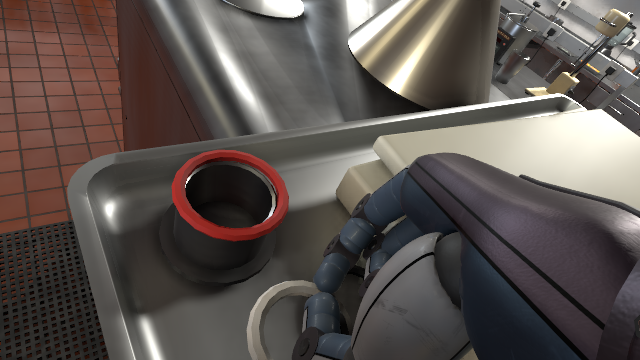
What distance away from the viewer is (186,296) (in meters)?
0.172

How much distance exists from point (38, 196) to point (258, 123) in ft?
5.438

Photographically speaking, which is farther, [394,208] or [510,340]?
[394,208]

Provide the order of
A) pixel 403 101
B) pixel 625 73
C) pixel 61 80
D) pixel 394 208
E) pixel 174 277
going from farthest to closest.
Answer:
pixel 61 80
pixel 625 73
pixel 403 101
pixel 174 277
pixel 394 208

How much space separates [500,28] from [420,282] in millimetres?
2363

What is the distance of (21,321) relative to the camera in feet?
3.962

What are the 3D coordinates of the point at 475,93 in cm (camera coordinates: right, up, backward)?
(23.8, 13.2, -53.5)

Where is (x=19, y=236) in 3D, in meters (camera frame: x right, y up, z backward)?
(-1.194, -0.225, -1.388)

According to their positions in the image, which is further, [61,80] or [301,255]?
[61,80]

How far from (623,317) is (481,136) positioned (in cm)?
28.5

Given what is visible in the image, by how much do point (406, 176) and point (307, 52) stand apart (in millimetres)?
449

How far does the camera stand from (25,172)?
1.586 meters

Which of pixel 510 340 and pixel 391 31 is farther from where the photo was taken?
pixel 391 31

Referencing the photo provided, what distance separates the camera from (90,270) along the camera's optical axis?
0.144 meters

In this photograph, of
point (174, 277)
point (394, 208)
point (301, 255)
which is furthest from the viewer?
point (301, 255)

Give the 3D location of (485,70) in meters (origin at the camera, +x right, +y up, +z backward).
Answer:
(0.253, 0.167, -0.533)

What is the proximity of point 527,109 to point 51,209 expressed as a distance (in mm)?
1793

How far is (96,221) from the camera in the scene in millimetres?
161

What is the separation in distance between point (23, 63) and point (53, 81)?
8.40 inches

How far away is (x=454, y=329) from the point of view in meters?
0.071

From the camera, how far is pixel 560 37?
2.086m

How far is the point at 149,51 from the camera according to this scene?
0.502 m

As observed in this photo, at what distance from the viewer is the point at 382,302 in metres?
0.079
